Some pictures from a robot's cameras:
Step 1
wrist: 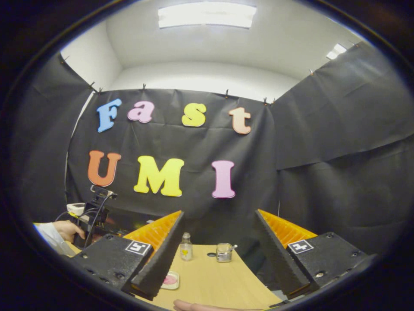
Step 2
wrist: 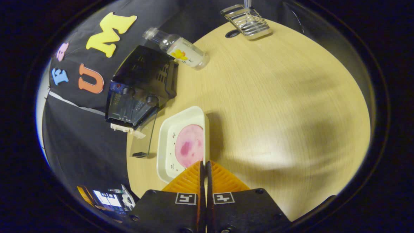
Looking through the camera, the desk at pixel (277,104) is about 0.13 metres away.
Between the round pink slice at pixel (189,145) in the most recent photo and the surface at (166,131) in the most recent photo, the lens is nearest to the round pink slice at pixel (189,145) in the most recent photo.
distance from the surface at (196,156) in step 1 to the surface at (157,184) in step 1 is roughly 0.36 metres
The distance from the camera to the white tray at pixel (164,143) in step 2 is 0.23 metres.
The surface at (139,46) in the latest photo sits 0.24 metres from the camera.
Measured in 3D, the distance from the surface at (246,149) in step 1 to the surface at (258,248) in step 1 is 0.92 metres.
